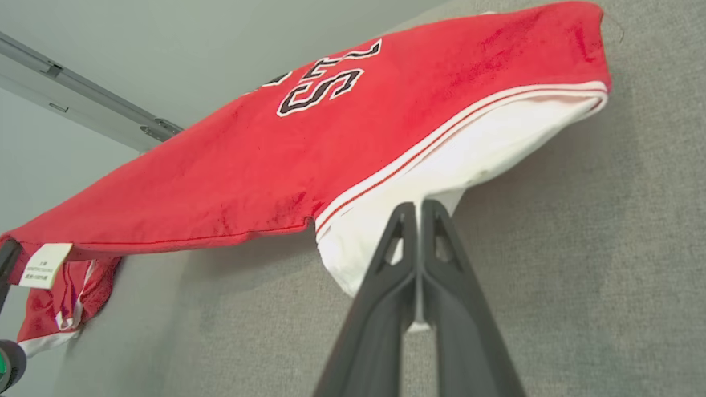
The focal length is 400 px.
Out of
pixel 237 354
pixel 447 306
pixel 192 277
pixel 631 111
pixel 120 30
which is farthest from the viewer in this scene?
pixel 120 30

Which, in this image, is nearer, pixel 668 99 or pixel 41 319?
pixel 668 99

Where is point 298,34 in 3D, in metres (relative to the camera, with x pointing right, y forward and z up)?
(-0.115, 0.848, 0.350)

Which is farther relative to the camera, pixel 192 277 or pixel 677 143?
pixel 192 277

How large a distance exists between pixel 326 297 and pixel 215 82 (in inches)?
35.15

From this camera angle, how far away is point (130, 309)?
48.5 centimetres

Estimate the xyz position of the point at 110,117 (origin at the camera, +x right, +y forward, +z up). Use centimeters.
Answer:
(-63.2, 110.0, 21.4)

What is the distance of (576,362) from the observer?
0.562 ft

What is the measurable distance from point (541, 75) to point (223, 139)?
0.750 ft

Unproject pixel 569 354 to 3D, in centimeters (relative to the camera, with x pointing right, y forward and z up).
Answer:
(10.0, 17.4, -7.3)

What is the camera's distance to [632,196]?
0.178 m

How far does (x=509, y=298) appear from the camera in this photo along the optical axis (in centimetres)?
20.0

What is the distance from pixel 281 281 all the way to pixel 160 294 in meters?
0.196

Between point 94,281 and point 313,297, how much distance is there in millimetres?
375

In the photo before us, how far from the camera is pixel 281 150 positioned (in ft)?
0.892

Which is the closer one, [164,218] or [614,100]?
[614,100]

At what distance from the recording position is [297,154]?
0.862 feet

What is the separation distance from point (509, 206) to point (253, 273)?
0.739 feet

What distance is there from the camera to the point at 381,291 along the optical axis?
0.259 feet

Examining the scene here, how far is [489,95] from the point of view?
0.175 metres

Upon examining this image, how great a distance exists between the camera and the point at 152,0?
0.813 meters

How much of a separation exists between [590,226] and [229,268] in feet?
0.992

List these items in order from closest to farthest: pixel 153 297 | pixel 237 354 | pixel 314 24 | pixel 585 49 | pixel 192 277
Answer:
pixel 585 49 < pixel 237 354 < pixel 192 277 < pixel 153 297 < pixel 314 24
